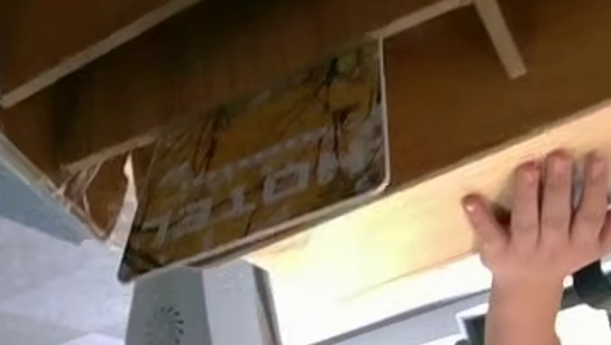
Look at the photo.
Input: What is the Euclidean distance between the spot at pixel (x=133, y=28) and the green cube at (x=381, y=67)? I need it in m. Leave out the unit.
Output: no green cube visible
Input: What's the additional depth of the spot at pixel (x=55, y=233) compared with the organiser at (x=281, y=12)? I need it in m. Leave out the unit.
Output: 1.915
